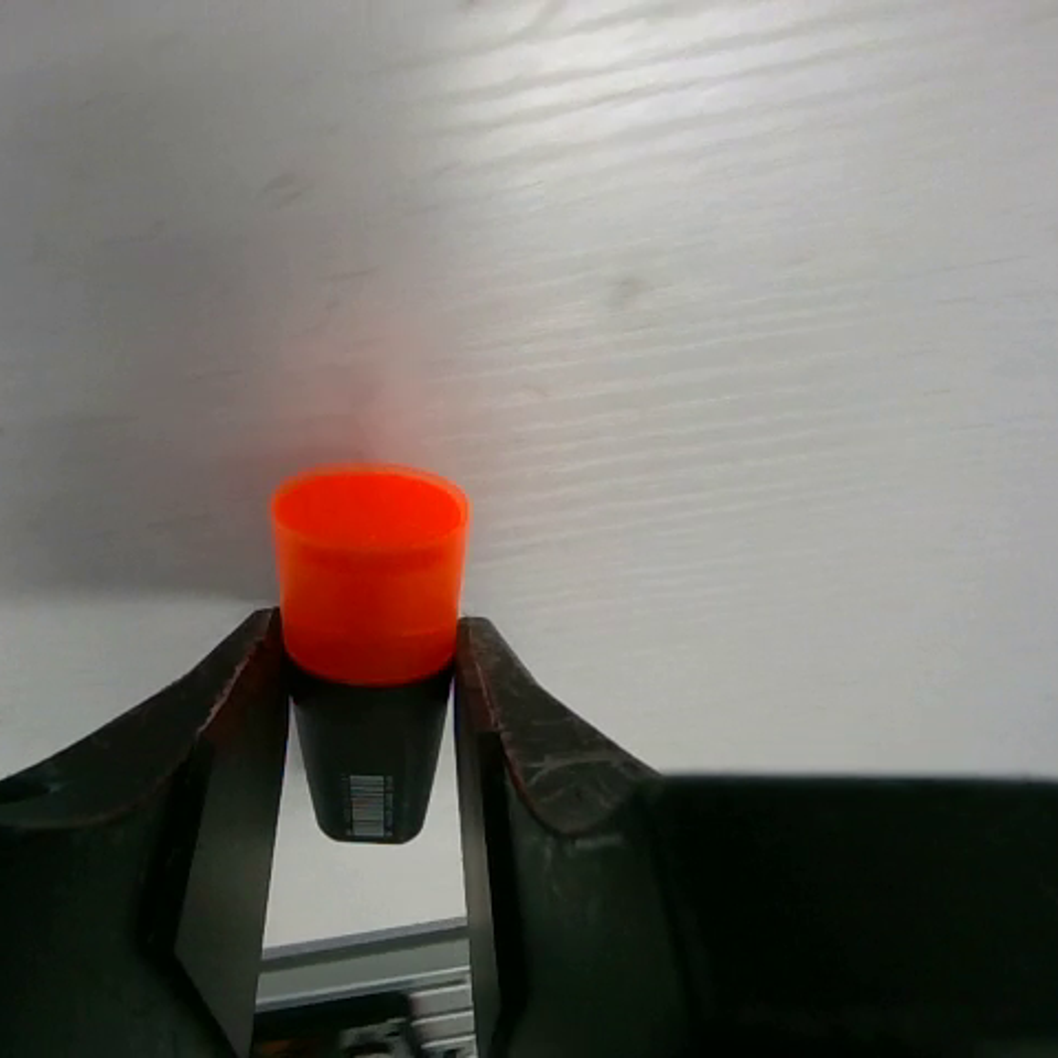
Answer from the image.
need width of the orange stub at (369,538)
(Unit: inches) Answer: 1.1 in
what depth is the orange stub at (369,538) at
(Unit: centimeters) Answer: 11.9 cm
